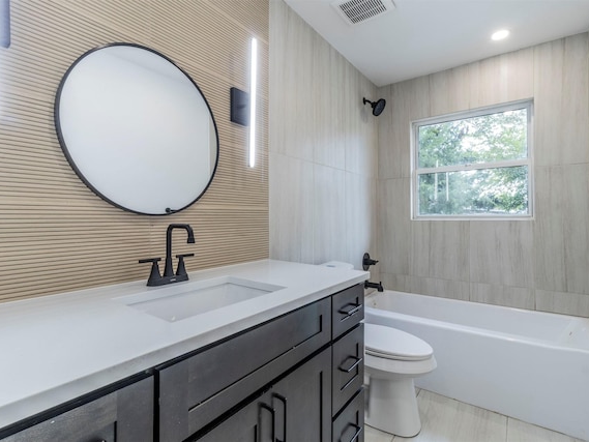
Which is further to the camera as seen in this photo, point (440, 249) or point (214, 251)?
point (440, 249)

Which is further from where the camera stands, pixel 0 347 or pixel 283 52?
pixel 283 52

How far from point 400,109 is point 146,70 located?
249 centimetres

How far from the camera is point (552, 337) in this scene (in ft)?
7.48

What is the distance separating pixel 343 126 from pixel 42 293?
2.22 metres

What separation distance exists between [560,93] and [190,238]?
2.84m

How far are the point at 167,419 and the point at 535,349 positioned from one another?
82.1 inches

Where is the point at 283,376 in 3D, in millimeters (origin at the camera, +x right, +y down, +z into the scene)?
(-34, 454, 885)

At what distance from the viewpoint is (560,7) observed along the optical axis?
1.95m

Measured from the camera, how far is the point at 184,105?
51.7 inches

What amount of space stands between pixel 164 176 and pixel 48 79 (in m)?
0.46

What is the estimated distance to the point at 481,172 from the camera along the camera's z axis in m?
2.67

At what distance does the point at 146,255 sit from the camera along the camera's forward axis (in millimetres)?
1163

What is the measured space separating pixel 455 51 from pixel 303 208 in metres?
1.82

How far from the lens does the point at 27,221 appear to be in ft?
2.86

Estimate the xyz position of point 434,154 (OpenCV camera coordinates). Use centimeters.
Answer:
(132, -63, 291)

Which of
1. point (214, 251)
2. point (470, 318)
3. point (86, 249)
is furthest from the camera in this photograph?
point (470, 318)

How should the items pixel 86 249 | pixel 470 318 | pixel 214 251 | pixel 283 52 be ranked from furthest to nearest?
pixel 470 318 → pixel 283 52 → pixel 214 251 → pixel 86 249

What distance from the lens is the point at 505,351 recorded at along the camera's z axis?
1876 mm

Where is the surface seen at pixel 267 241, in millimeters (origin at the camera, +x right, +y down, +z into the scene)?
(-157, 119, 1738)

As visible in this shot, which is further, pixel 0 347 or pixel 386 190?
pixel 386 190

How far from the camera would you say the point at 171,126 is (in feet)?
4.16

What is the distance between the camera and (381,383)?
1.78 meters
